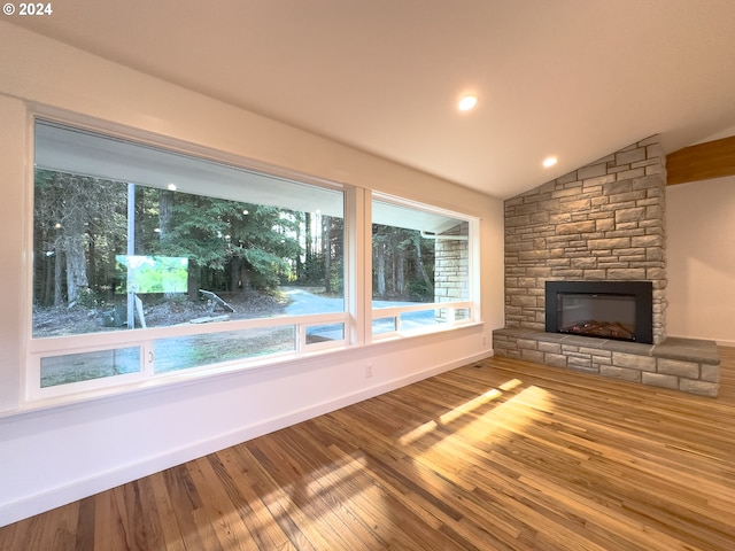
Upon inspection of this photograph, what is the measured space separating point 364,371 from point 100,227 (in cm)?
241

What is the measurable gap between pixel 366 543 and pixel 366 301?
1.96 m

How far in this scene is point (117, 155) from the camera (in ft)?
6.56

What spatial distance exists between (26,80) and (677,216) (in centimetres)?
802

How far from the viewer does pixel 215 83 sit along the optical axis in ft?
6.69

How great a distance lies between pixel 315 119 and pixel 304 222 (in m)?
0.89

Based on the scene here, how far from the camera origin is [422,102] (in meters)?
2.49

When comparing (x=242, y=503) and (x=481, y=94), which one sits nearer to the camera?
(x=242, y=503)

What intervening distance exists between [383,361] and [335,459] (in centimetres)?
130

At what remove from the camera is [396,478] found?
6.18ft

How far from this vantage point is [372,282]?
10.7 feet

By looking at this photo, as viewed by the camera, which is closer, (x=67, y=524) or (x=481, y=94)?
(x=67, y=524)

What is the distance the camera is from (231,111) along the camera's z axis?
226 centimetres

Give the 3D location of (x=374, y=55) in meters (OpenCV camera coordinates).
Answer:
(0.05, -1.46, 2.01)

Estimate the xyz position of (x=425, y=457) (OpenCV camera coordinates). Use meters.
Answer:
(0.40, 1.26, 2.10)

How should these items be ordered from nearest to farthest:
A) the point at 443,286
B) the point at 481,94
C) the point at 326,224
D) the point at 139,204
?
the point at 139,204 → the point at 481,94 → the point at 326,224 → the point at 443,286

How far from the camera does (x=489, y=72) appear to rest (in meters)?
2.29

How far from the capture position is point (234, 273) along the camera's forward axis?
2.48 meters

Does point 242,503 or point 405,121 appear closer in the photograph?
point 242,503

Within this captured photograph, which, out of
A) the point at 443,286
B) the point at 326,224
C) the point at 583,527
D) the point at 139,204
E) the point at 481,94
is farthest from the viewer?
the point at 443,286

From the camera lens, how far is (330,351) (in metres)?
2.82

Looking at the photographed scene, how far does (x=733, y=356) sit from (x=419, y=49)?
607 centimetres

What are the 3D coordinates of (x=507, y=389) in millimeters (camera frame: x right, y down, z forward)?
(1550, 1270, 3371)
